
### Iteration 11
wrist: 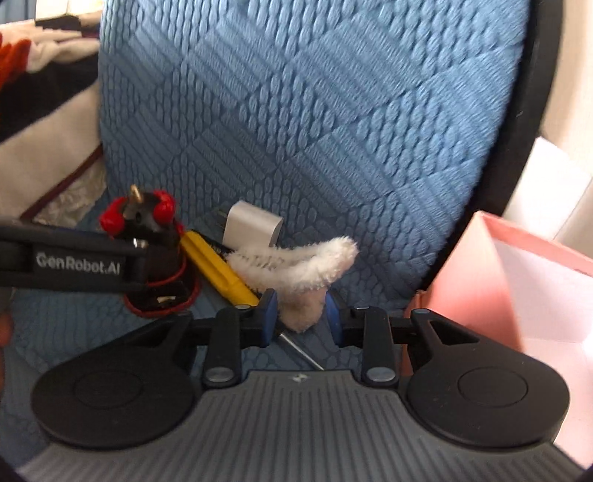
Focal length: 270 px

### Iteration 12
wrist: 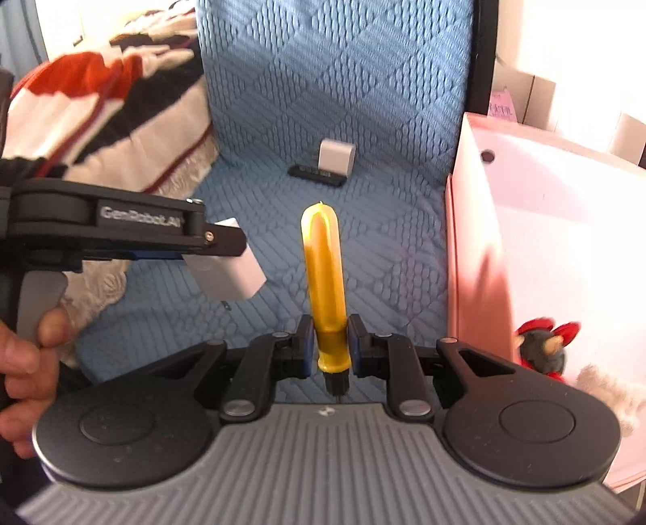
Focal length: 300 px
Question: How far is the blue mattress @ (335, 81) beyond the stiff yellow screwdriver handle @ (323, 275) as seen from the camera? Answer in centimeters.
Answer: 20.5

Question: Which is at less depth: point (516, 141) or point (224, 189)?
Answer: point (516, 141)

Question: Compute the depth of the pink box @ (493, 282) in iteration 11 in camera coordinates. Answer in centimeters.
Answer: 10.7

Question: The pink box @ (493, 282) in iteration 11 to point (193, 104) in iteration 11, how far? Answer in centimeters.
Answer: 23.3

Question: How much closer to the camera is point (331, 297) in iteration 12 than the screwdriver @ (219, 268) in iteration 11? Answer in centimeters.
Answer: 8.2

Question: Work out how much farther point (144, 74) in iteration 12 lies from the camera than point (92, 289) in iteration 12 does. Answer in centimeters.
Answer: 5.0

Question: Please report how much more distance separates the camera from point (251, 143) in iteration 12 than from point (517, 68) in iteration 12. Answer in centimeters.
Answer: 17.4

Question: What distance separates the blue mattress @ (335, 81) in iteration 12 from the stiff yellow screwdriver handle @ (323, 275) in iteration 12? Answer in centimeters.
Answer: 29.5

